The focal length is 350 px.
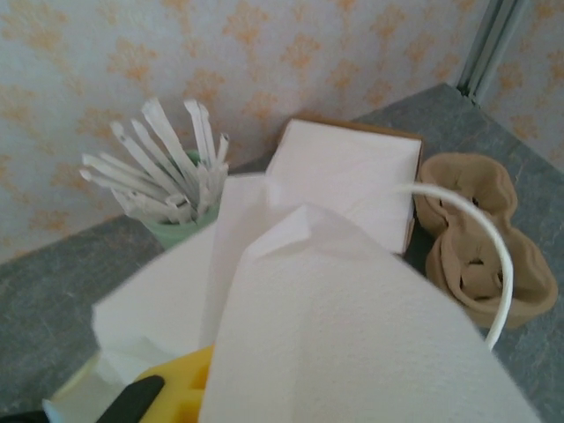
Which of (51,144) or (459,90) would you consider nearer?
(51,144)

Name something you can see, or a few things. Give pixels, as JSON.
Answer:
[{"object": "white napkin", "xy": [352, 327]}]

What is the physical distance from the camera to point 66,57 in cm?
37.1

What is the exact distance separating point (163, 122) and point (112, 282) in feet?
0.836

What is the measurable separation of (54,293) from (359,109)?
0.569 metres

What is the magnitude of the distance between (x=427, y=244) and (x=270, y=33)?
0.347 metres

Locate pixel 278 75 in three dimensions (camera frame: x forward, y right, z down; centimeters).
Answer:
(49.7, 0.0, -19.7)

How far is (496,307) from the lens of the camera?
33.3cm

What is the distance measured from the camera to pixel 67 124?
42.5 centimetres

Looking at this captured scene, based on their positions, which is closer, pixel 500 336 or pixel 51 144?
pixel 500 336

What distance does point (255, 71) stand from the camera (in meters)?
0.478

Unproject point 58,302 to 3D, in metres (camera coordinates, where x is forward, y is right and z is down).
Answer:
(0.482, -0.308, 0.127)

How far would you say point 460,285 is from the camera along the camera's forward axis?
15.18 inches

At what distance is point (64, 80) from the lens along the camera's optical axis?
0.386m

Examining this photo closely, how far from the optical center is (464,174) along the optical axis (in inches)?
17.81

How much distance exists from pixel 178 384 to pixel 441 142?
0.609 metres

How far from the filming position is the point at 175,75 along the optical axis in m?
0.435

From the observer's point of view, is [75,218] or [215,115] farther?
[75,218]
